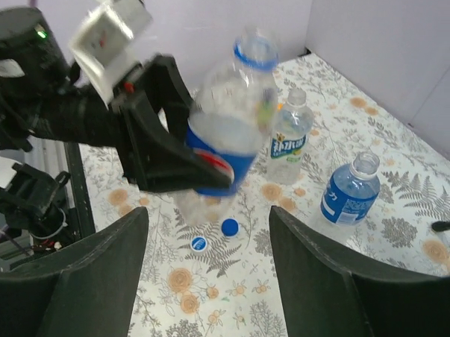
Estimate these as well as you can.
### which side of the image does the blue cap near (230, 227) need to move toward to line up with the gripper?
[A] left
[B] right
A

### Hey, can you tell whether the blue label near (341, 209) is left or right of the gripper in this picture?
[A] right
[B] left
A

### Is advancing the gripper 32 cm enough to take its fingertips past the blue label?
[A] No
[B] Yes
B

